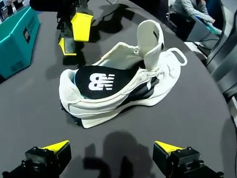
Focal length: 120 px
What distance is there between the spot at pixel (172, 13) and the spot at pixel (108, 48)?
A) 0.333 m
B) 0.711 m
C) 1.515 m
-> C) 1.515 m
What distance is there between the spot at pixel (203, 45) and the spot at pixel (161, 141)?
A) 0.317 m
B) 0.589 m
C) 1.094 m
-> C) 1.094 m
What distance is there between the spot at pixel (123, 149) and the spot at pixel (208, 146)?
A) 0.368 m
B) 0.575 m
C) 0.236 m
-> C) 0.236 m
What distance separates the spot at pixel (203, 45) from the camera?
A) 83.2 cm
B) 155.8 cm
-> A) 83.2 cm
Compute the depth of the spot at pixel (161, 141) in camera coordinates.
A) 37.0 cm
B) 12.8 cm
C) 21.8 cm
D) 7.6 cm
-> C) 21.8 cm
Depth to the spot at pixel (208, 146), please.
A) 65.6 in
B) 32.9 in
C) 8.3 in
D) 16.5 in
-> C) 8.3 in
